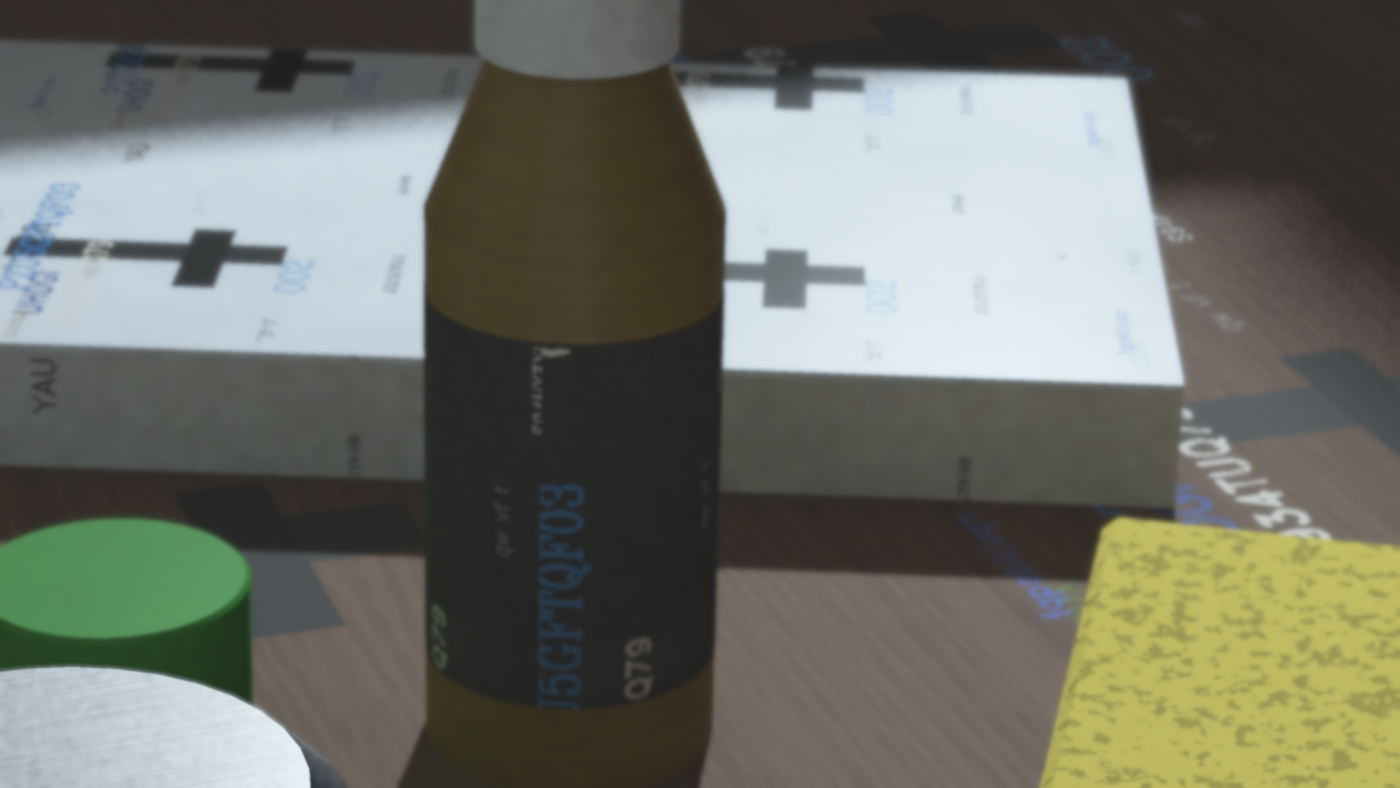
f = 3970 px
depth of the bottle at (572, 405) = 58.2 centimetres.
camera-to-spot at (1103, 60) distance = 93.6 centimetres.
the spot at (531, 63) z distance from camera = 57.1 centimetres.
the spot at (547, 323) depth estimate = 57.7 centimetres.
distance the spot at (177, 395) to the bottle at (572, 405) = 14.6 centimetres.
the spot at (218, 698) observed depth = 35.2 centimetres.
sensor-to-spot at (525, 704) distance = 60.3 centimetres.
